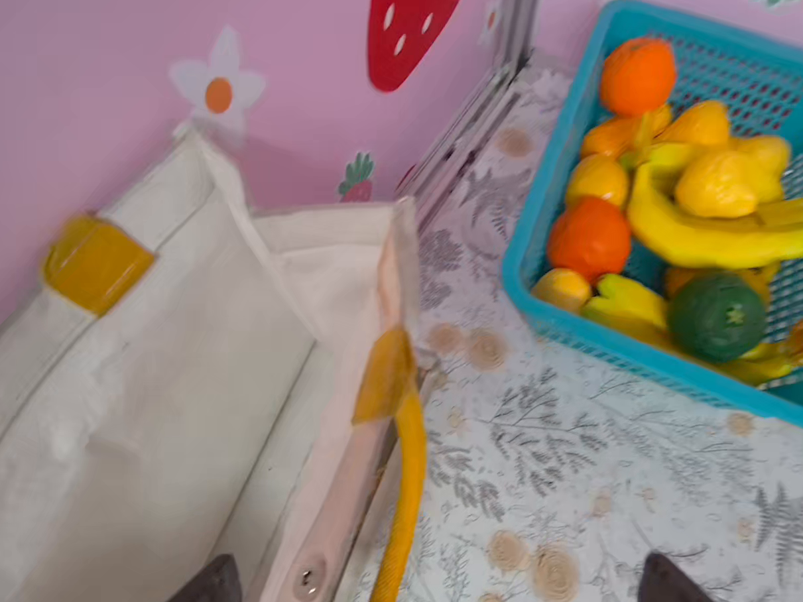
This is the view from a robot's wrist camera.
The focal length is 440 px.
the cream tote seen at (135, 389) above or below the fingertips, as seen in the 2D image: above
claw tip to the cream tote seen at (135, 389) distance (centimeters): 24
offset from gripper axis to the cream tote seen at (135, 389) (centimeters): left: 17 / down: 6
